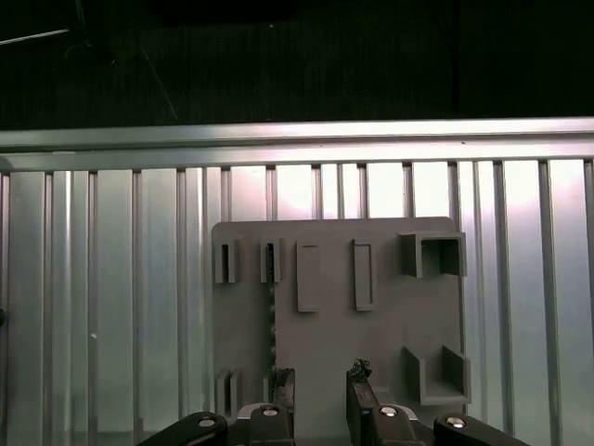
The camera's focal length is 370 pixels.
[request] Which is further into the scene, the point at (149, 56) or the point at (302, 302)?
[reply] the point at (149, 56)
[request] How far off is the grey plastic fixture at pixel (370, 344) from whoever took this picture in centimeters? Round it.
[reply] 31cm
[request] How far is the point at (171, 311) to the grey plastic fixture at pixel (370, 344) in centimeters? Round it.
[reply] 17cm
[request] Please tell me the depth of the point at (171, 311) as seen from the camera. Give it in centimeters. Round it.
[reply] 32cm
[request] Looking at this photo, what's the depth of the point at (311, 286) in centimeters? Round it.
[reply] 30cm
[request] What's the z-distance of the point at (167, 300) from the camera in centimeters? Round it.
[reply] 32cm
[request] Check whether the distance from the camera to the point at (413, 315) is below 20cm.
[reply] no
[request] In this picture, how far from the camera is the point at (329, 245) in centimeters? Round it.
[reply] 31cm
